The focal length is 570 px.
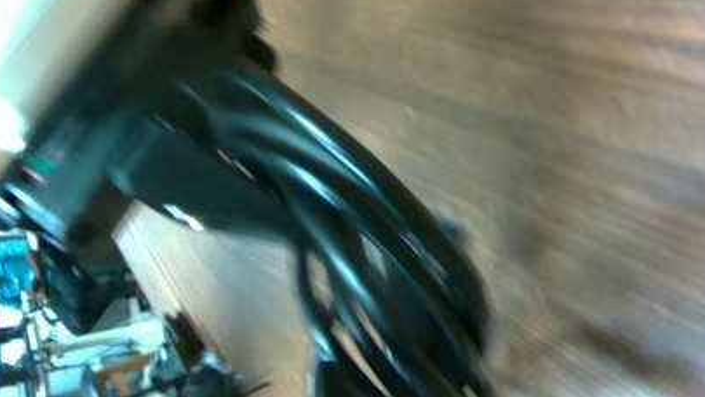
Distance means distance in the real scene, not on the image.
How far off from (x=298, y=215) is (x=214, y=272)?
373mm

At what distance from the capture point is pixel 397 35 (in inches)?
10.06

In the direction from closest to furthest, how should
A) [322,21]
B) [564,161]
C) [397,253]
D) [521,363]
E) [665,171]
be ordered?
1. [397,253]
2. [665,171]
3. [564,161]
4. [521,363]
5. [322,21]

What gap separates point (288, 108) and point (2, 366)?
2823mm

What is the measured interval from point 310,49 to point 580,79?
0.543ft

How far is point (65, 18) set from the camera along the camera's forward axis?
12.5cm

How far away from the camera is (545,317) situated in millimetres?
213

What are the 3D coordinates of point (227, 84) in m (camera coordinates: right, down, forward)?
(-0.030, -0.027, 0.130)

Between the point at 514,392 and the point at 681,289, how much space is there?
0.080 m

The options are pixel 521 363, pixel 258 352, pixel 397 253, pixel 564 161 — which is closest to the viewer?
pixel 397 253

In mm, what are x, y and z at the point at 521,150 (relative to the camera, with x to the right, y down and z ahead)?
(60, -17, 211)

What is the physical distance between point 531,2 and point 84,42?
0.482ft

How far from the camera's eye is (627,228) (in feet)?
0.605

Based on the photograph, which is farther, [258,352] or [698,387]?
[258,352]

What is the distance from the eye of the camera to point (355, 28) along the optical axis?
0.280 m

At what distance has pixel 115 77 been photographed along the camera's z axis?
131 mm

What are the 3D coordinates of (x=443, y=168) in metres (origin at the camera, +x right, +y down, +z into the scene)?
(0.037, -0.013, 0.244)

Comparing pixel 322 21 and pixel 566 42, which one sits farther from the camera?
pixel 322 21

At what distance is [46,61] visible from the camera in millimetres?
129

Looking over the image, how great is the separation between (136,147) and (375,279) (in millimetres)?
68

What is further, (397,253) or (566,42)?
(566,42)

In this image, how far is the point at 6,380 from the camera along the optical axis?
236.1cm

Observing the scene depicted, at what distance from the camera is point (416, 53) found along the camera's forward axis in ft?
0.813
